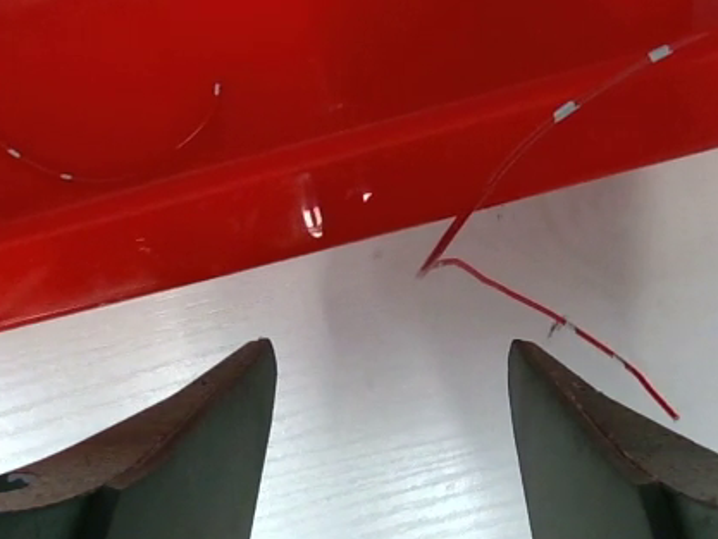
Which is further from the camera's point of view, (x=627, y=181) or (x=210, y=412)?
(x=627, y=181)

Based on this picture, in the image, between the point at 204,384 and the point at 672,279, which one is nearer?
the point at 204,384

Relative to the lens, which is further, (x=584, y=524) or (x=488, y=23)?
(x=488, y=23)

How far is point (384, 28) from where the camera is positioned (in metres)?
0.166

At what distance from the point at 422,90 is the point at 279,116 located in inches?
1.43

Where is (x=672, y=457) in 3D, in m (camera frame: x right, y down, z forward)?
(0.038, 0.023, 0.080)

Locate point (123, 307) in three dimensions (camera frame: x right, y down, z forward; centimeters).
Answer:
(-6.6, 1.1, 18.7)

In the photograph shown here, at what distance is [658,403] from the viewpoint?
6.99 inches

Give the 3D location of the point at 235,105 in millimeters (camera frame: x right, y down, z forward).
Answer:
(-32, -41, 170)

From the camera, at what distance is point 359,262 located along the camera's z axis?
180mm

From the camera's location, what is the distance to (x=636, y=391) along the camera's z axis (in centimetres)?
17.7

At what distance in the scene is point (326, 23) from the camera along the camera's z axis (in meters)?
0.166

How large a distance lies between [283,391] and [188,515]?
9.4 cm

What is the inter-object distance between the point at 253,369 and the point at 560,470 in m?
0.060

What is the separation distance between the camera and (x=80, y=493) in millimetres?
70

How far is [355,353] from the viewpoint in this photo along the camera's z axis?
183mm

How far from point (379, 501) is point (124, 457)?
0.115 meters

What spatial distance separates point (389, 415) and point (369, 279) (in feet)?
0.125

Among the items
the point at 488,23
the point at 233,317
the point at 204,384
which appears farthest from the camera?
the point at 233,317

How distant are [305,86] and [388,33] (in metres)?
0.024

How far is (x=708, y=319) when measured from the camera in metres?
0.173

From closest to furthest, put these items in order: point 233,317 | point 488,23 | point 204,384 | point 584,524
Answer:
point 584,524, point 204,384, point 488,23, point 233,317

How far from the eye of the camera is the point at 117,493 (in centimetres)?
7.1
